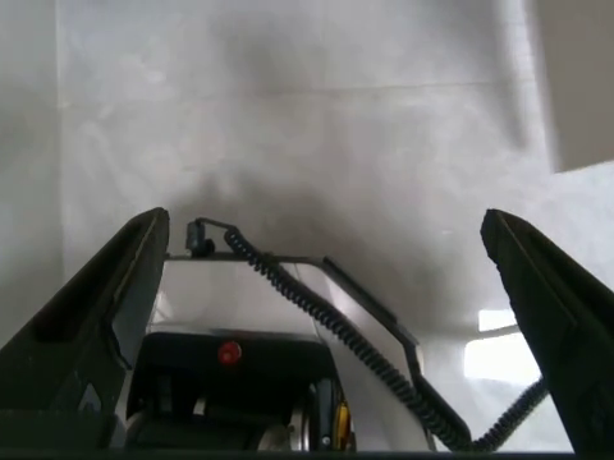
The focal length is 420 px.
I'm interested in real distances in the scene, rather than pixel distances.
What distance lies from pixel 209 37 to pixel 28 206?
1.512ft

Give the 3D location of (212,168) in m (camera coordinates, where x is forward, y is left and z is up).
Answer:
(0.801, 0.179, 0.119)

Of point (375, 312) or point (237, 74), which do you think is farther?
point (237, 74)

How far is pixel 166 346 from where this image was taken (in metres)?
0.548

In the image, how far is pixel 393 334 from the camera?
1.622 ft

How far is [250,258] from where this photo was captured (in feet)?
1.692

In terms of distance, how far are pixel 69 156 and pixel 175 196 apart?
255 millimetres

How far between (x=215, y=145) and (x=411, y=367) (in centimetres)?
53.2

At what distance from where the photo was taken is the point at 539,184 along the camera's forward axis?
2.180ft

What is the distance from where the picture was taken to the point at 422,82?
69.6cm

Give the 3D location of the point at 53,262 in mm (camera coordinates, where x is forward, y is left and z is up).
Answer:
(831, 509, -65)

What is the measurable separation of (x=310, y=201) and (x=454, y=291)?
294 mm

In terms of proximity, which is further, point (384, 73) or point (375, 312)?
point (384, 73)

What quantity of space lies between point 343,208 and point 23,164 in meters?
0.586

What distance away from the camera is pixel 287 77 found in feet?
2.470

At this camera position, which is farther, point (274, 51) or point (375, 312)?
point (274, 51)

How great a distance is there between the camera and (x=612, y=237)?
2.128ft

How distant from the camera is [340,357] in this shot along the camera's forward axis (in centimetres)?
49.9

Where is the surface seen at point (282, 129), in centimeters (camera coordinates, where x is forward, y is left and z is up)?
(76.1, 4.5, 18.2)

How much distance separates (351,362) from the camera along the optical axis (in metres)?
0.496

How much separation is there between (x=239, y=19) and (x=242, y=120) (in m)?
0.183
